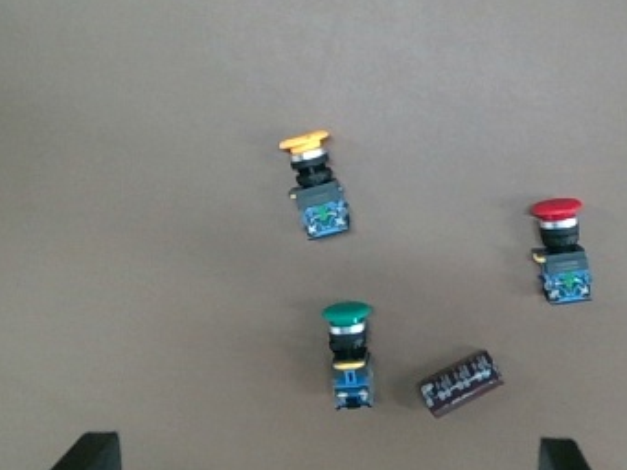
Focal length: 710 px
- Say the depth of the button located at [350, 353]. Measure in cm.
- Maybe 55.0 cm.
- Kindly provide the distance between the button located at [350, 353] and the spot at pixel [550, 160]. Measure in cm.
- roughly 21.8 cm
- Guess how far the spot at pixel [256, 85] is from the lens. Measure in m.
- Approximately 0.566 m.
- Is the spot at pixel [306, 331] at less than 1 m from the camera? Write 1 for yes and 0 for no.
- 1
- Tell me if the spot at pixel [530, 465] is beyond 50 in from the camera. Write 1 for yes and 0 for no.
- 0
